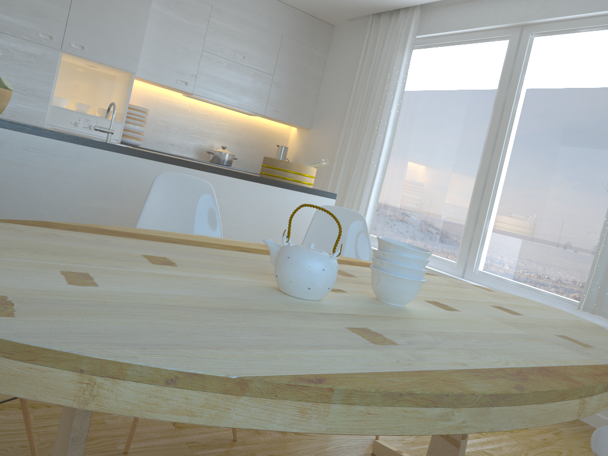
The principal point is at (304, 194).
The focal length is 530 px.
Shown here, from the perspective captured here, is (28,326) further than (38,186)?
No

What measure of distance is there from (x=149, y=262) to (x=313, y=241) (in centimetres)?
138

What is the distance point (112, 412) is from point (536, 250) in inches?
134

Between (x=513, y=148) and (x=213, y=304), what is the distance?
10.9 feet

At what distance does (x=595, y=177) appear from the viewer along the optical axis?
329 centimetres

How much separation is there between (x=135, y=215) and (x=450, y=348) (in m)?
2.14

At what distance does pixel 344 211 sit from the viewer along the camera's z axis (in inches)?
103

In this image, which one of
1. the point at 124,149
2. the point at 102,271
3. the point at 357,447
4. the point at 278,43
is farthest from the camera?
the point at 278,43

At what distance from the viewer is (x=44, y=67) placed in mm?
4061

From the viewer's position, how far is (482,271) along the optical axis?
3814 mm

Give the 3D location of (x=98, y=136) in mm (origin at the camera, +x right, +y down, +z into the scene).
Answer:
(-1709, -483, 4377)

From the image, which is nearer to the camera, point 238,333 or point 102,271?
point 238,333

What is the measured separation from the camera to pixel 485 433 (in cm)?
252

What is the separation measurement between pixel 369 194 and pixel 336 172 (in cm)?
57

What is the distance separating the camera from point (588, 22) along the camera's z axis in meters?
3.47

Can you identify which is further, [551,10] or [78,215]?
[551,10]

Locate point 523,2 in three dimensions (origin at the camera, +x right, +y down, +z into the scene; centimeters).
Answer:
(160, -141, 383)

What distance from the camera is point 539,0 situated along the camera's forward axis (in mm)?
3728

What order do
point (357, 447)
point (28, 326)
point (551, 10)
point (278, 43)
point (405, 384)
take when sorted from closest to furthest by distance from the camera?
point (28, 326), point (405, 384), point (357, 447), point (551, 10), point (278, 43)

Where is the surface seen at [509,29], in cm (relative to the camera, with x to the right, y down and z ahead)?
(155, -124, 396)

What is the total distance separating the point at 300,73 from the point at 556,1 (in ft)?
8.68

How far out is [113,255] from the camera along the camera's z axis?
119 centimetres

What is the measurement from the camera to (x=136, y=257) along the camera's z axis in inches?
47.9
